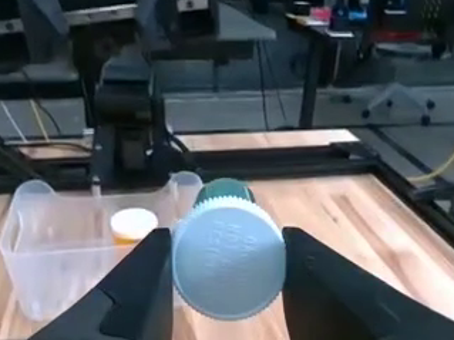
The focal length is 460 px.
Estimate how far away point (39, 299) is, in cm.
40.6
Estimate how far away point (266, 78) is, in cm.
361.7
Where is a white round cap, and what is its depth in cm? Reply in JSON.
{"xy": [228, 239], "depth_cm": 9.6}
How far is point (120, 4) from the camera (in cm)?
34.1
